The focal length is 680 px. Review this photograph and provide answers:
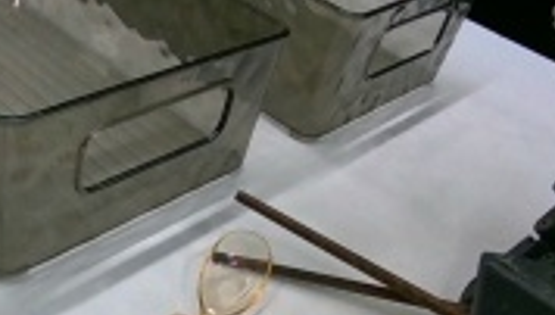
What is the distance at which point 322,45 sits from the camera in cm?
36.2

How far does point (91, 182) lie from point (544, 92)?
35.4cm

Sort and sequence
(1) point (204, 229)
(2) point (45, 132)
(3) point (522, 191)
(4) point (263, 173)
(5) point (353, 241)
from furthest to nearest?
(3) point (522, 191)
(4) point (263, 173)
(5) point (353, 241)
(1) point (204, 229)
(2) point (45, 132)

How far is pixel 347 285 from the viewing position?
30.0 centimetres

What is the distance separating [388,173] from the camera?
0.389 meters

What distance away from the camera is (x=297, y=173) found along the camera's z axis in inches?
14.41

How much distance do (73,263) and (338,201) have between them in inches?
5.70

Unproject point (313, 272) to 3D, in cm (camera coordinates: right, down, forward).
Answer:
(1.5, 5.1, 30.1)

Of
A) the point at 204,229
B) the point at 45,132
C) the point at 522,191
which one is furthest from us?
the point at 522,191

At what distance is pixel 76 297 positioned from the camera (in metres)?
0.254

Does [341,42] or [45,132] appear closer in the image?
[45,132]

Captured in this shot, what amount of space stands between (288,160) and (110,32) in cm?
12.6

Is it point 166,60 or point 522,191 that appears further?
point 522,191

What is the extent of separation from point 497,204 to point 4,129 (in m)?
0.276

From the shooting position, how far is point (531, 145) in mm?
459

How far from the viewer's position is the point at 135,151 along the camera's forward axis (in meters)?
0.337

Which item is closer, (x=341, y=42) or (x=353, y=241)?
(x=353, y=241)

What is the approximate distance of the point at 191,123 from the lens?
1.208ft

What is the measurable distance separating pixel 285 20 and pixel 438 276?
15.0cm

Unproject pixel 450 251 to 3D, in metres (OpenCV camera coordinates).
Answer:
(0.083, 0.047, 0.347)

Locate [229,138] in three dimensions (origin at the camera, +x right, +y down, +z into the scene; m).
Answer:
(-0.024, -0.008, 0.324)

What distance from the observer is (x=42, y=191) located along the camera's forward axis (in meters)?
0.236

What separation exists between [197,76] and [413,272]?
137 mm
